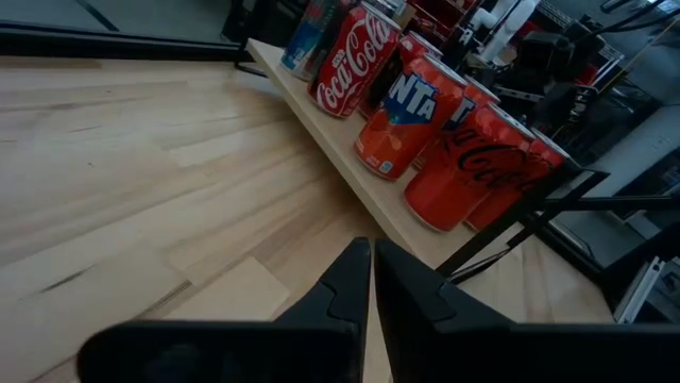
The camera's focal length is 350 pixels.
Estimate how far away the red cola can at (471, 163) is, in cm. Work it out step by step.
True size ≈ 12.3 cm
Edges: (413, 213), (519, 122)
Size in pixels = √((519 - 413)² + (213 - 122)²) = 140 px
Distance = focal length × true size / size in pixels = 350 × 12.3 / 140 = 30.8 cm
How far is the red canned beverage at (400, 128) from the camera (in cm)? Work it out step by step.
True size ≈ 11.8 cm
Edges: (371, 168), (446, 67)
Size in pixels = √((446 - 371)² + (168 - 67)²) = 126 px
Distance = focal length × true size / size in pixels = 350 × 11.8 / 126 = 32.8 cm
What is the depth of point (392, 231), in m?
0.316
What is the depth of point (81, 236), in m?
0.197
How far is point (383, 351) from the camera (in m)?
0.258
